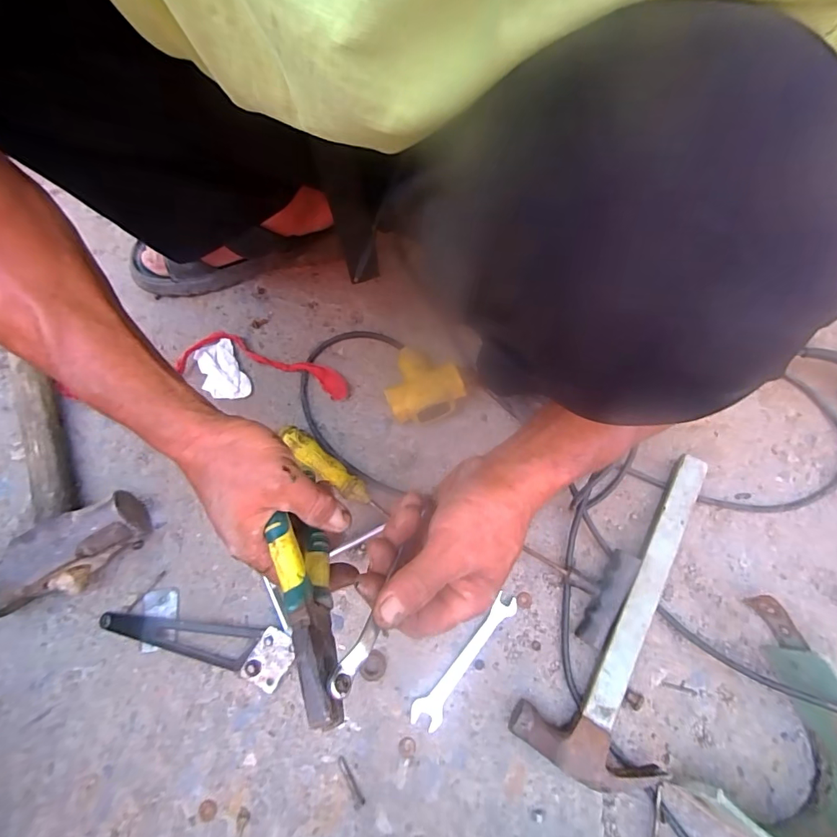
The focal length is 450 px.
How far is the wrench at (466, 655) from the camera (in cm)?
42.8
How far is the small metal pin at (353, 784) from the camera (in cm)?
39.1
